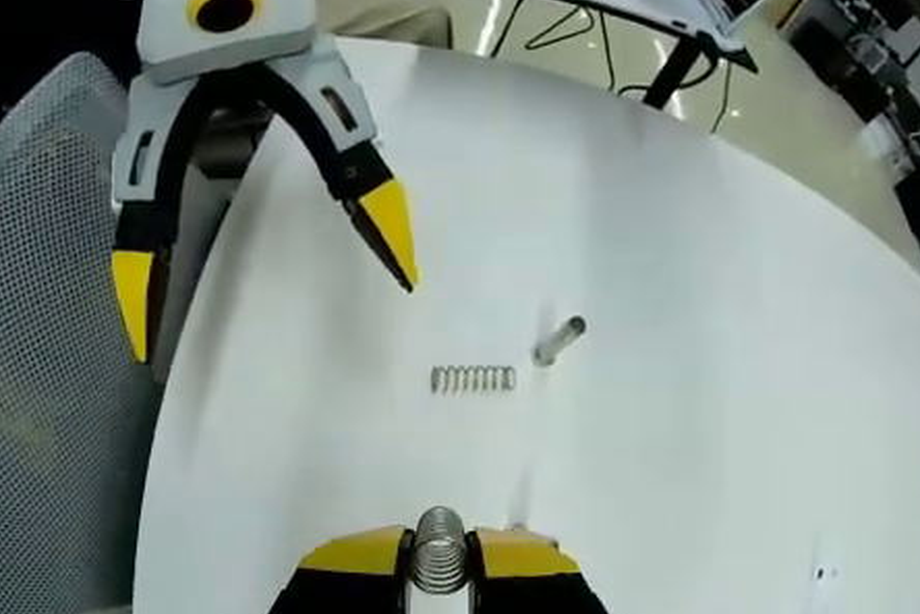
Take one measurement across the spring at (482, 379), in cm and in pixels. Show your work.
Physical size: about 5.4 cm
Opposite edges: (432, 379), (514, 379)
Size in the image = 514 - 432 = 82 px
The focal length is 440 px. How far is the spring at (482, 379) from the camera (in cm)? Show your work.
Depth = focal length * physical size / size in the image = 440 * 5.4 / 82 = 29.0 cm
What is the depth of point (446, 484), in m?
0.257
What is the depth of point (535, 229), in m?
0.324
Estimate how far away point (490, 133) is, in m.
0.352
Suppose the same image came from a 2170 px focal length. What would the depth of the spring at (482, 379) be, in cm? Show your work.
Depth = focal length * physical size / size in the image = 2170 * 5.4 / 82 = 142.9 cm
